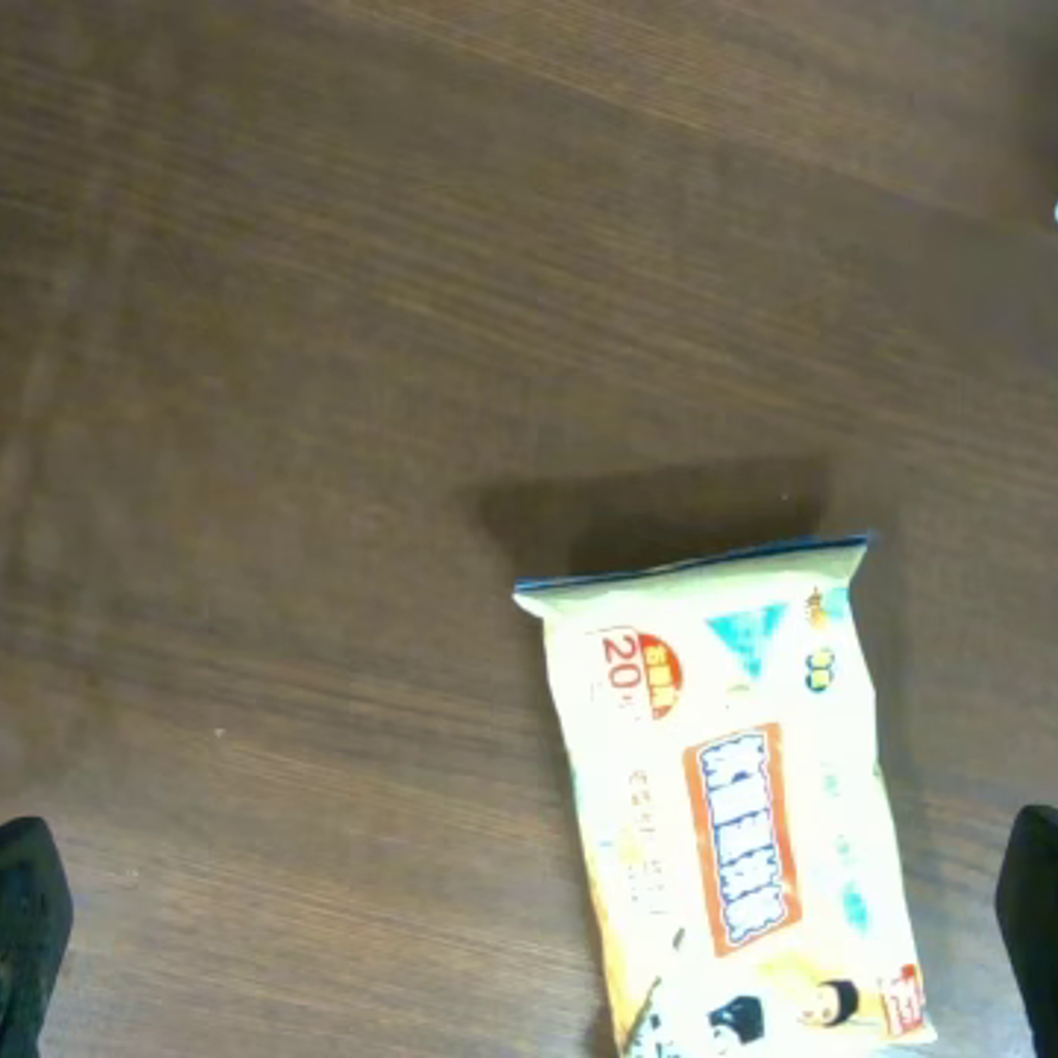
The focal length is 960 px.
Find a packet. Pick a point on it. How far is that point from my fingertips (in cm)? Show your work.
Where the fingertips would meet: at (530, 868), depth ≈ 9.5 cm
Packet: at (703, 659), depth ≈ 34.2 cm
Ahead = object depth - fingertip depth = 34.2 - 9.5 = 24.7 cm
Right of the fingertips ≈ 5.9 cm
Down from the fingertips ≈ 1.2 cm
Straight-line distance = sqrt(ahead^2 + right^2 + down^2) = sqrt(24.7^2 + 5.9^2 + 1.2^2) = 25.4 cm
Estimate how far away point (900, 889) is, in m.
0.361
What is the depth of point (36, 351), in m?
0.357
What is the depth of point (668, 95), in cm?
37.6
